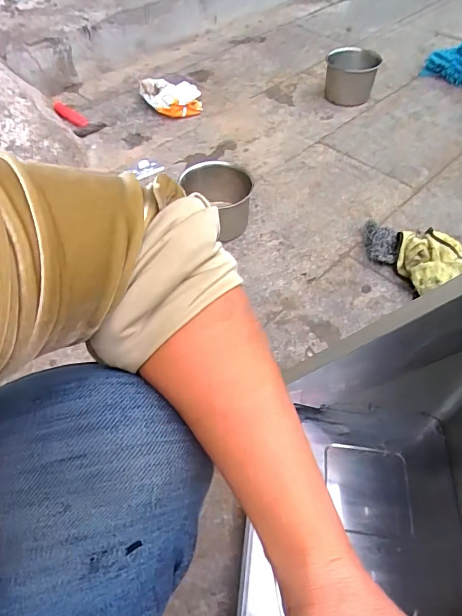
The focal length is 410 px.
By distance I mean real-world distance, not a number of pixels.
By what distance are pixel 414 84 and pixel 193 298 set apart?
1570mm

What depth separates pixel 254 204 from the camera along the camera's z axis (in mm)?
982

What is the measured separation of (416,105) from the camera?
1.342m

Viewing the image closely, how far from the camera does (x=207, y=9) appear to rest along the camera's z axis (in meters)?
1.671

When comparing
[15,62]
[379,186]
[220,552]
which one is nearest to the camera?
[220,552]

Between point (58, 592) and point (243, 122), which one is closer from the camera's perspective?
point (58, 592)

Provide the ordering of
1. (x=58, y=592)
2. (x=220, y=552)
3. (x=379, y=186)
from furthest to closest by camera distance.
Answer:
(x=379, y=186), (x=220, y=552), (x=58, y=592)

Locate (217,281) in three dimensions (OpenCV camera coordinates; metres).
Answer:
(-0.008, -0.015, 0.237)

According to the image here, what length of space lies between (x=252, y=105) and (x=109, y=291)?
1293 millimetres

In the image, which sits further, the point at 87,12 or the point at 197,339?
the point at 87,12

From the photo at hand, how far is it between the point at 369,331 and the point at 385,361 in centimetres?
4.6

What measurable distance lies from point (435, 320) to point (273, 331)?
361 mm

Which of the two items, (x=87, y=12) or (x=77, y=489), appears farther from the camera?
(x=87, y=12)

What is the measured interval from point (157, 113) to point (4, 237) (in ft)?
4.002

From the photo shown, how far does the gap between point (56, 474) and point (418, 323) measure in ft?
1.208

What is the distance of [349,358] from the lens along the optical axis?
497 mm

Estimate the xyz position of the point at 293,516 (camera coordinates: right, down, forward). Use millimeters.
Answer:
(29, 98, 194)

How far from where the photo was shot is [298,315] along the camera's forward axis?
2.562 ft

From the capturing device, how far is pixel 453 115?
1289 mm

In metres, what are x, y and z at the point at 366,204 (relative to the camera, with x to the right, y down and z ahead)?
(0.328, -0.251, 1.000)

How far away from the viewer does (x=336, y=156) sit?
1.133 meters

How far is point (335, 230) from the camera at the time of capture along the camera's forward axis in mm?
938

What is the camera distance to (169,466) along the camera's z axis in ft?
0.712
